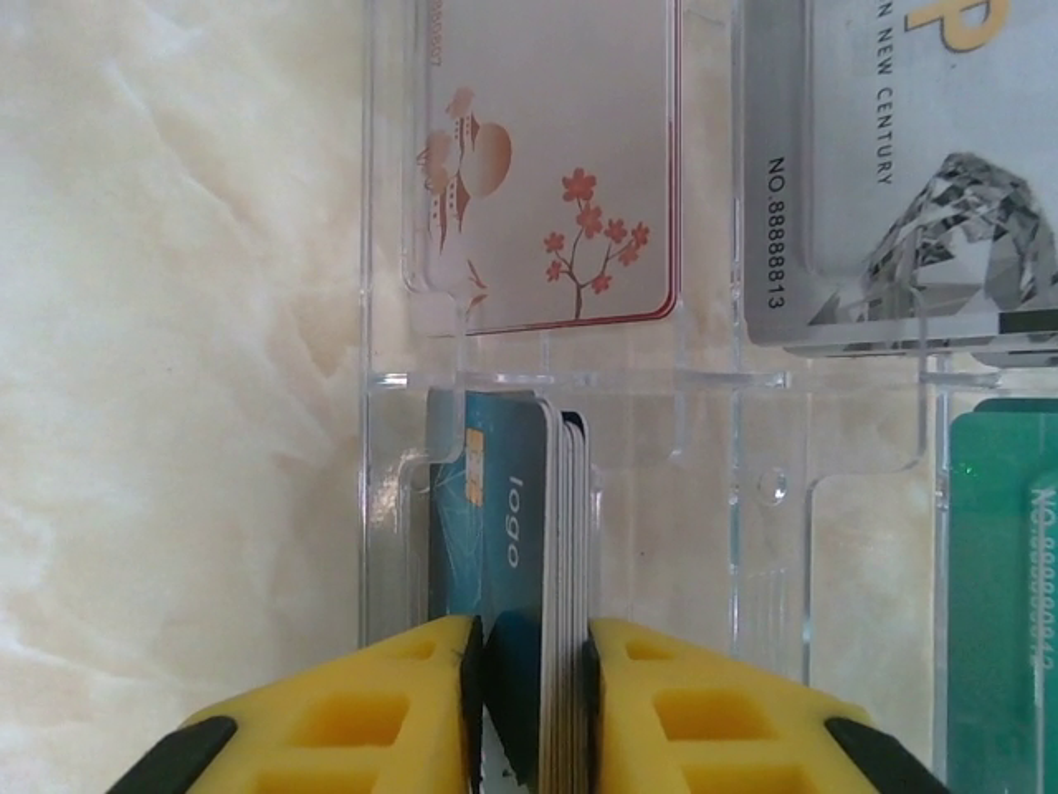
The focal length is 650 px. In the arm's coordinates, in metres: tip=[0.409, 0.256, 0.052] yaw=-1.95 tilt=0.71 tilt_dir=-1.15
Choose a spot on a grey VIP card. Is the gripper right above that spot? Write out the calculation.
Grey VIP card: at (901, 153)
Going straight down, the gripper lands at: (446, 602)
Error right in the picture: about 0.072 m
Error up in the picture: about 0.082 m
Picture right, in the arm's axes = (cos(yaw), sin(yaw)) = (cos(-1.95), sin(-1.95)) = (-0.370, -0.929)
Picture up, in the arm's axes = (-sin(yaw), cos(yaw)) = (0.929, -0.370)
Move = error right * picture right + error up * picture up = 0.072 * (-0.370, -0.929) + 0.082 * (0.929, -0.370) = (0.050, -0.097) m
Goal = tip + move = (0.409, 0.256) + (0.050, -0.097) = (0.459, 0.159) m
Distance to move = sqrt(0.050^2 + (-0.097)^2) = 0.109 m
Lined up (within 0.02 m)? 0.109 >= 0.02, so no
